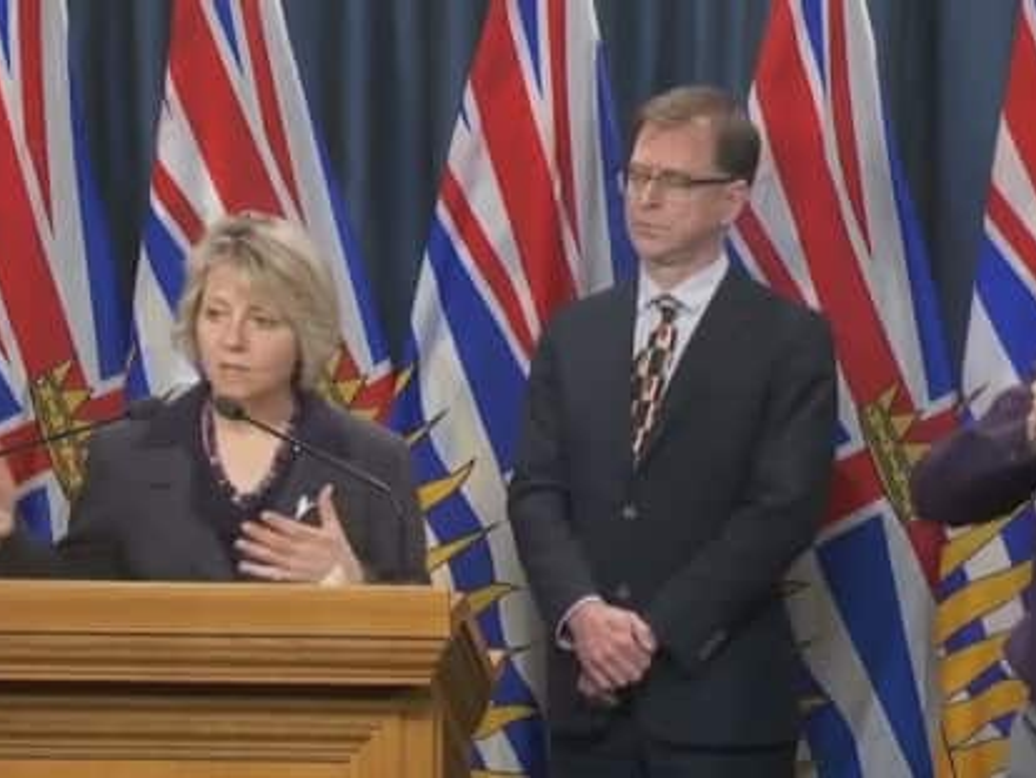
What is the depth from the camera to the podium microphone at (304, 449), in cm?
378.5
